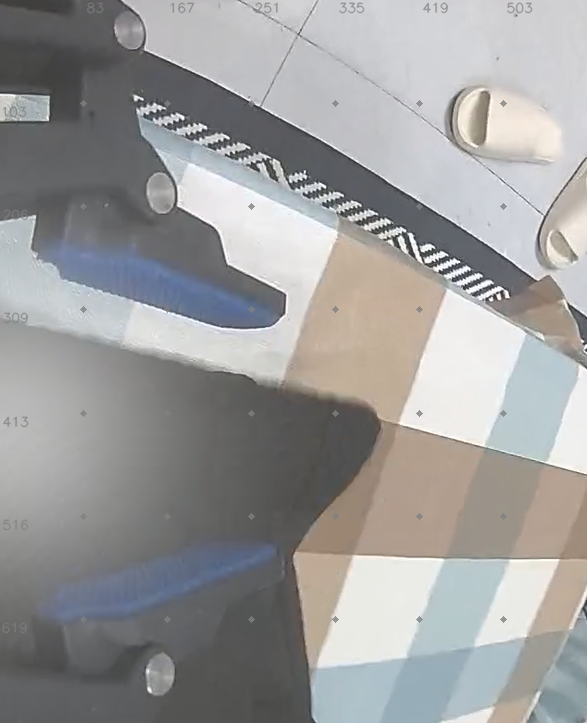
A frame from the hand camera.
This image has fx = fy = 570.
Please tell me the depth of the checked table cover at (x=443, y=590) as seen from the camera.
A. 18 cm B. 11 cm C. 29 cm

C

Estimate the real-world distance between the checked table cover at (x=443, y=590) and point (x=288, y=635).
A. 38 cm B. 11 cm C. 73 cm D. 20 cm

B

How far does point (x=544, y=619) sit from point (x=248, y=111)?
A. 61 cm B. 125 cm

A

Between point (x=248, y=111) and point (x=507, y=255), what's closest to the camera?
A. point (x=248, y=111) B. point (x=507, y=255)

A

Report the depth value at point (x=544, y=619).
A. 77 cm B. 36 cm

B

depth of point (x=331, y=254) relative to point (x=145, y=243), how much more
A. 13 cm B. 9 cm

A

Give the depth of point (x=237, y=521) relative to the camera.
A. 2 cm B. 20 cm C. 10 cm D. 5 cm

B

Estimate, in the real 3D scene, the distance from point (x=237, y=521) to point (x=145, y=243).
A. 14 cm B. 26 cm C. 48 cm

A

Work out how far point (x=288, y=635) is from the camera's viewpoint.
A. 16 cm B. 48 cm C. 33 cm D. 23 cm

D

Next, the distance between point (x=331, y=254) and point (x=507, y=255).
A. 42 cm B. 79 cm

B

